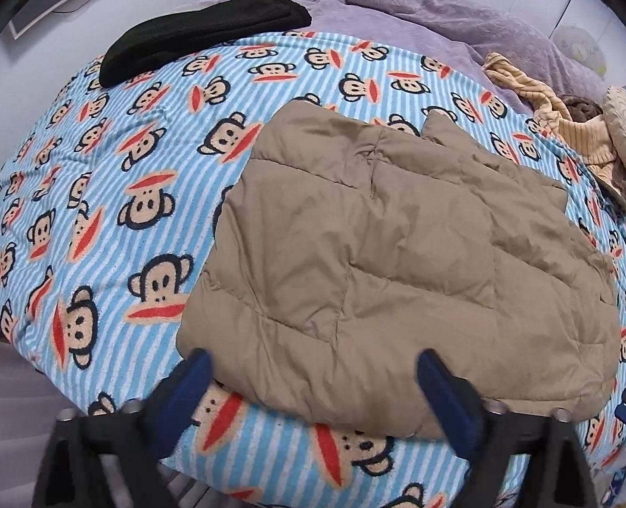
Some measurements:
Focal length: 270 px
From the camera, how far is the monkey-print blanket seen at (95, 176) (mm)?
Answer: The camera is separated from the monkey-print blanket seen at (95, 176) by 264 millimetres.
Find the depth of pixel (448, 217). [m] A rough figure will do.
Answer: The camera sees pixel (448, 217) at a depth of 0.19 metres.
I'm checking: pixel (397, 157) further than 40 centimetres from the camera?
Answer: No
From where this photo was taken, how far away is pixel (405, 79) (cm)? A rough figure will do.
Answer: The depth of pixel (405, 79) is 39 centimetres.
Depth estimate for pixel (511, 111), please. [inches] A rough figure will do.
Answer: Measured from the camera, pixel (511, 111) is 16 inches away.
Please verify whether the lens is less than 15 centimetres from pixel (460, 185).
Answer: No
